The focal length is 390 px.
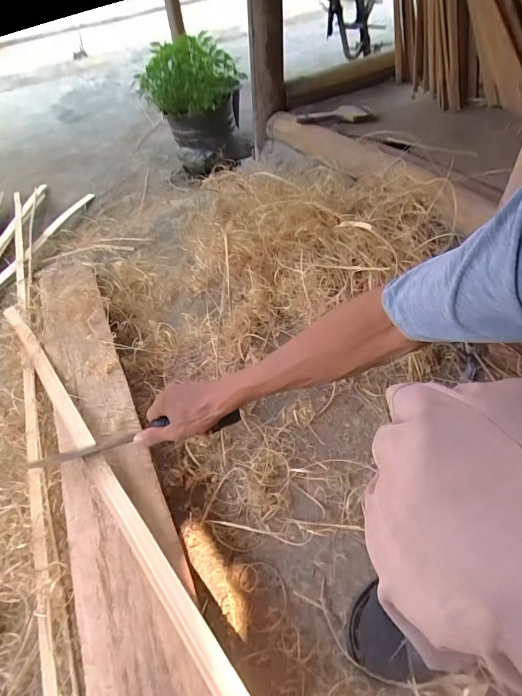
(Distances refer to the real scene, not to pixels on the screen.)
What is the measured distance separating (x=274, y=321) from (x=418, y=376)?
0.298 m

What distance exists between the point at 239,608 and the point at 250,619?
0.064 ft

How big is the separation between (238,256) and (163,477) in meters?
0.487

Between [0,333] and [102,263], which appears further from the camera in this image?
[102,263]

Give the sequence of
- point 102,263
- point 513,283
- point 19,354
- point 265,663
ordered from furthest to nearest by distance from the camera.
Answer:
point 102,263 > point 19,354 > point 265,663 > point 513,283

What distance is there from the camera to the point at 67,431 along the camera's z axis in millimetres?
605

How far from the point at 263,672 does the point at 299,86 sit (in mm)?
1232

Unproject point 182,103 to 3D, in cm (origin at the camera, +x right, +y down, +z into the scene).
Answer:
(-23.3, -73.0, 117.5)

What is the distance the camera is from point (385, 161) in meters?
0.866

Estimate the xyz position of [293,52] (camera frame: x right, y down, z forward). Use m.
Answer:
(0.177, -1.621, 2.159)

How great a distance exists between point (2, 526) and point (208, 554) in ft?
1.003

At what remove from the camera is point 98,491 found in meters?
0.523

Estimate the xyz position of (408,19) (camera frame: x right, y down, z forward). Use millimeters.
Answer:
(472, -1050, 1262)

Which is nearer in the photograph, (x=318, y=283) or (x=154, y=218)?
(x=318, y=283)

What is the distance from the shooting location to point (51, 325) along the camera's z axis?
77.6 centimetres

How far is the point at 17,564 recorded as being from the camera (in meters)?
0.522

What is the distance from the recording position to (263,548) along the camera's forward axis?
21.93 inches

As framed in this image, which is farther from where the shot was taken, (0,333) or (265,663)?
(0,333)

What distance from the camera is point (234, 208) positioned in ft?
3.186

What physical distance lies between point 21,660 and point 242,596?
0.918ft

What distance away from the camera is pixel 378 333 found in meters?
0.394

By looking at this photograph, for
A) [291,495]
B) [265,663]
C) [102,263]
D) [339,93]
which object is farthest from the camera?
[339,93]

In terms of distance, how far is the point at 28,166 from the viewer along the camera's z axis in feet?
4.933
